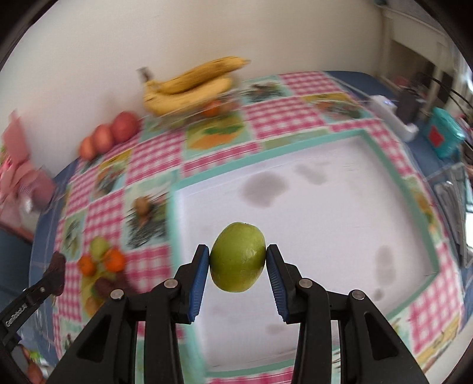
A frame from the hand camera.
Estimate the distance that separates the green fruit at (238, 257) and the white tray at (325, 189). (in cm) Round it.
16 cm

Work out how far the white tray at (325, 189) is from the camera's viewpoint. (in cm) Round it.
20 cm

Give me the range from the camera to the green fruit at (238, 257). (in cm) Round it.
10 cm

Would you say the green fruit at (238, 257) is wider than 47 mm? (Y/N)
N

